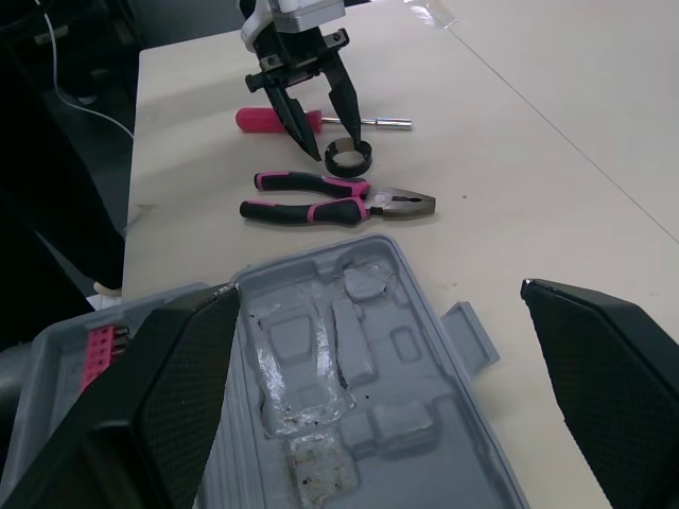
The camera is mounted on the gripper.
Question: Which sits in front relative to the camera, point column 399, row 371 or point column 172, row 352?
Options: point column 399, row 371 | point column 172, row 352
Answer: point column 172, row 352

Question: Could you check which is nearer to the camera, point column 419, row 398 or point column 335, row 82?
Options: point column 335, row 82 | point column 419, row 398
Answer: point column 419, row 398

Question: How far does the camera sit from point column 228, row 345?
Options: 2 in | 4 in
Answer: 4 in

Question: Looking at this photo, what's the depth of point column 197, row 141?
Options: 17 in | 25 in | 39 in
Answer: 17 in

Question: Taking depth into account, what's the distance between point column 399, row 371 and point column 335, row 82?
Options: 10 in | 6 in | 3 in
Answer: 10 in

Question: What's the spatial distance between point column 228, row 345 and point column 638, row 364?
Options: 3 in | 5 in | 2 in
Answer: 3 in

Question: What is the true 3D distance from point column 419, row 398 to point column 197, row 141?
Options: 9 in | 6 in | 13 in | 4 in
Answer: 13 in

